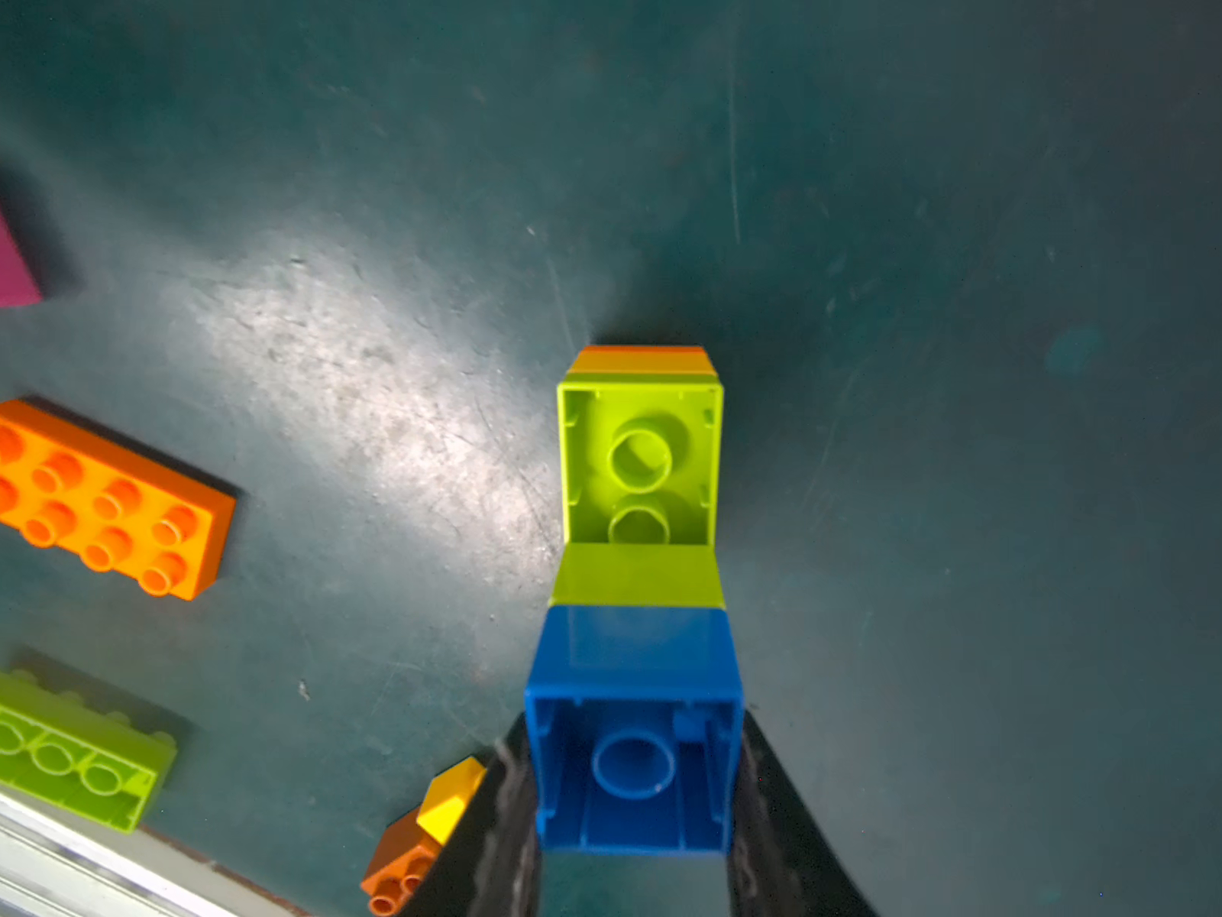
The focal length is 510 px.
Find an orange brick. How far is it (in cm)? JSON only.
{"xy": [86, 498], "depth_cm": 14.9}
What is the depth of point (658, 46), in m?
0.120
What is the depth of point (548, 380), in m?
0.145
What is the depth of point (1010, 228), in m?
0.129
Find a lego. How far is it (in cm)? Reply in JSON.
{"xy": [21, 733], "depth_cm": 17.4}
